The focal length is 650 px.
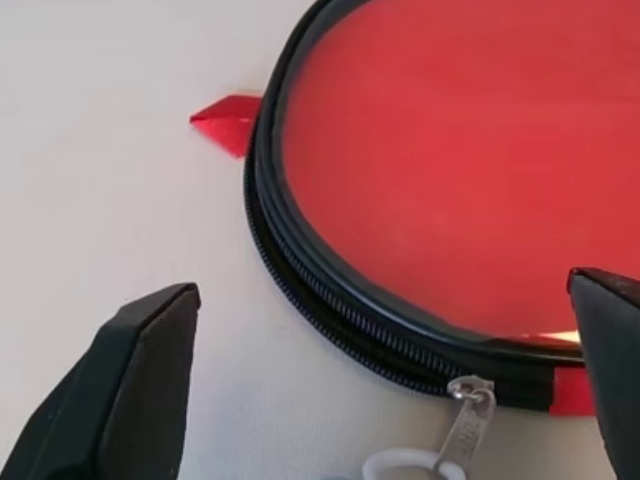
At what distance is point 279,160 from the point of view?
8.11 inches

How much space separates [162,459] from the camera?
0.099 metres

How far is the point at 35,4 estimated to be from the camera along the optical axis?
29.1 centimetres

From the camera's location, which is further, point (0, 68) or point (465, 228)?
point (0, 68)

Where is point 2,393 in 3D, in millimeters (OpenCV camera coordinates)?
(-95, 46, 194)

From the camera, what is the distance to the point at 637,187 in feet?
0.616

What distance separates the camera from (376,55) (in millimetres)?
226

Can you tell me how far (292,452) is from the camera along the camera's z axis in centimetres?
17.4

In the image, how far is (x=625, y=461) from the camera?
3.66 inches

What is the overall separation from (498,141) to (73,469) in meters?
0.163

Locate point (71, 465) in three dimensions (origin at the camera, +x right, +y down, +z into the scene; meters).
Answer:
(-0.029, 0.026, 0.074)

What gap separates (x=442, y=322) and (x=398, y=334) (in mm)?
12

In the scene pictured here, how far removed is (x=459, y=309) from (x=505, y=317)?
1.2 centimetres

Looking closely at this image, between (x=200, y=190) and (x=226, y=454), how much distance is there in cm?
9.1

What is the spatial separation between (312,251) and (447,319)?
0.141 feet

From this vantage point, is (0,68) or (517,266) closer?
(517,266)

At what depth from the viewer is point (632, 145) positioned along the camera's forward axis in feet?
0.639

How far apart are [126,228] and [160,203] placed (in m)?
0.014

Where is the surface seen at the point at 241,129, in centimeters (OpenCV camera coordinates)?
(-2.7, -3.9, 23.3)

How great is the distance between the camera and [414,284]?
0.597ft

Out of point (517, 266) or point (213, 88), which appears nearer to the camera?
point (517, 266)
